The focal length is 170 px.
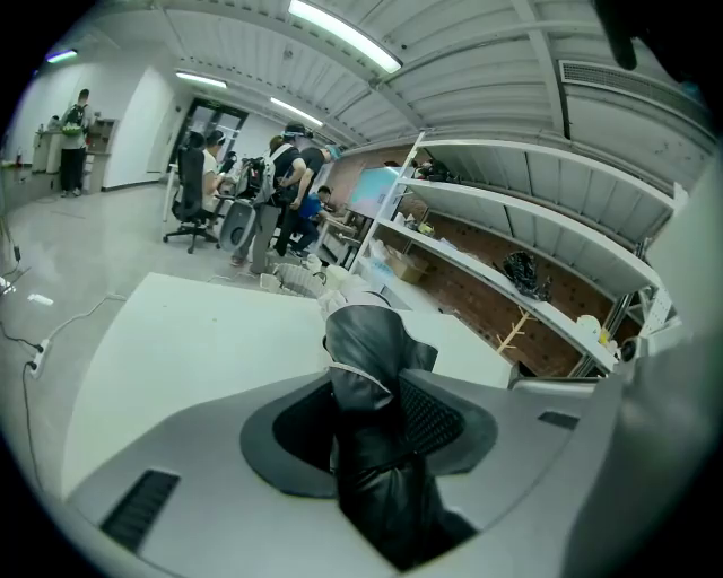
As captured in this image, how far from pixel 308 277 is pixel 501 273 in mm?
1201

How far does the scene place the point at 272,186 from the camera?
1.171 meters

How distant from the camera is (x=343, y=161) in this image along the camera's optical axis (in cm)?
398.3

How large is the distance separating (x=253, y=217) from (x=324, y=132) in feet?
12.888

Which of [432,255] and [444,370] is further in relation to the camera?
[432,255]

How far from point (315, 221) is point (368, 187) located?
1.031m

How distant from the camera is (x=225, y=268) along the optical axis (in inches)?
53.85

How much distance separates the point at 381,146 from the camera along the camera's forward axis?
2795 mm

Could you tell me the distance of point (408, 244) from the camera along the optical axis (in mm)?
1947

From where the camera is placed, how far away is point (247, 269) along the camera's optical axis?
154.6cm

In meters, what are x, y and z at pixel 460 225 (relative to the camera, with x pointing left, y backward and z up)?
(-0.977, -1.532, 0.629)

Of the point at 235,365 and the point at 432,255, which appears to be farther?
the point at 432,255

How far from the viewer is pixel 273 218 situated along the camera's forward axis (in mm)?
1357

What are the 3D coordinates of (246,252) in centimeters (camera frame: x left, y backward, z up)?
(116.4, -149.9, 35.2)

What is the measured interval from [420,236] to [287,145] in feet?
4.276

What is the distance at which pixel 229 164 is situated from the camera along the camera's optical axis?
1.739 metres

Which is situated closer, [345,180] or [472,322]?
[472,322]

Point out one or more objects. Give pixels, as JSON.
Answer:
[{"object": "umbrella", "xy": [363, 338]}]
